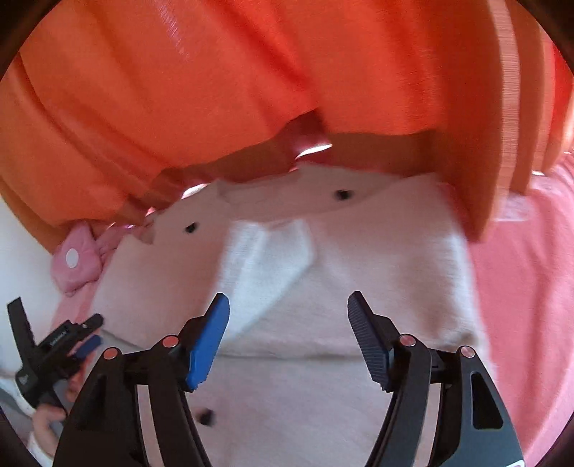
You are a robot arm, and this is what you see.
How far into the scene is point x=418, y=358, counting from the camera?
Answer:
The distance between the lens and point x=418, y=358 is 6.0 centimetres.
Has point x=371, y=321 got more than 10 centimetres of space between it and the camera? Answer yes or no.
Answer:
no
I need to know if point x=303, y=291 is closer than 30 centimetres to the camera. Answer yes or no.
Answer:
yes
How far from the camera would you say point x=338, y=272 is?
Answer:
Point x=338, y=272 lies at roughly 17.5 centimetres from the camera.
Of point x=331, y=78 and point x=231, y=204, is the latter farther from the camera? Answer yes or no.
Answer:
yes
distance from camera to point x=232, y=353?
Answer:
The range from the camera to point x=232, y=353 is 16.1 centimetres.
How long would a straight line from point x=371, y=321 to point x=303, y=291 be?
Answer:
The segment joining point x=371, y=321 and point x=303, y=291 has a length of 9.4 centimetres.
